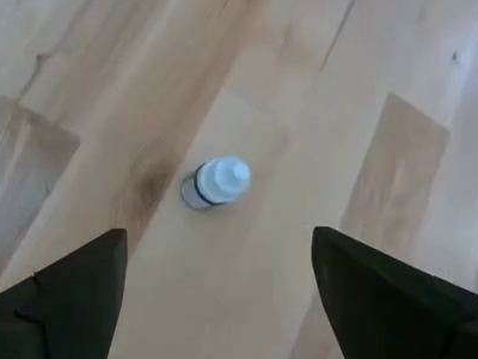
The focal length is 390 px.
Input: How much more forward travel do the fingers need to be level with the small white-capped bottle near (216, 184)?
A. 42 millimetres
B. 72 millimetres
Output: A
